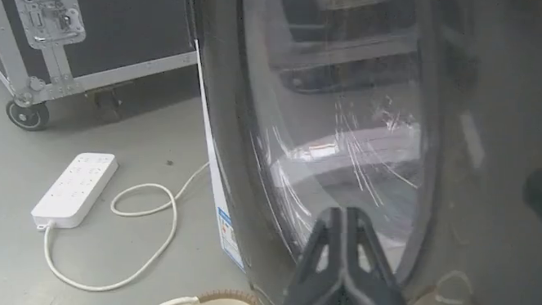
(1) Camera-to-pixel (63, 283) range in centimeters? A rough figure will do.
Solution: From the viewpoint of this photo, pixel (63, 283) is 76 centimeters away.
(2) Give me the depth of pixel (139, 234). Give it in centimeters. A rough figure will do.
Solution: The camera sees pixel (139, 234) at a depth of 87 centimeters.
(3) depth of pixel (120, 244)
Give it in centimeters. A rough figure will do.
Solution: From the viewpoint of this photo, pixel (120, 244) is 85 centimeters away.
